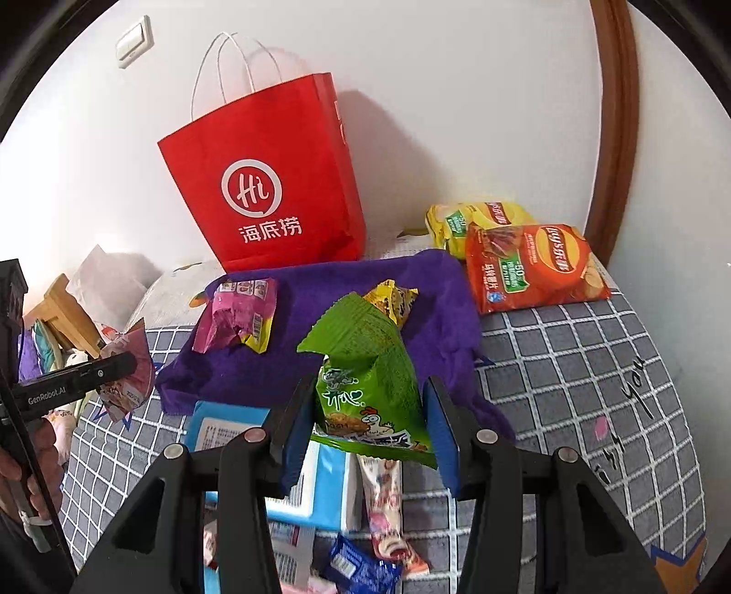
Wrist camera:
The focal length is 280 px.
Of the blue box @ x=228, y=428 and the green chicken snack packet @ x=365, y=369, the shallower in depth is the green chicken snack packet.
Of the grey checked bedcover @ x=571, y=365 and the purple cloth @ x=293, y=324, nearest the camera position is the grey checked bedcover.
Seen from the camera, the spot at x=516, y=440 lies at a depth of 202 millimetres.
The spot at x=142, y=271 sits 529 millimetres from the camera.
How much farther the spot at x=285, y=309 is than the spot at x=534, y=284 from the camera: 79 millimetres.
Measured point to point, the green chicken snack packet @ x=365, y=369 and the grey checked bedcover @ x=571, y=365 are 257 millimetres apart.
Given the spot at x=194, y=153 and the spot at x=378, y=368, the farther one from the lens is the spot at x=194, y=153.
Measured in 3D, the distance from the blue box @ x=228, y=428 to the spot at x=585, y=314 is 400 millimetres.
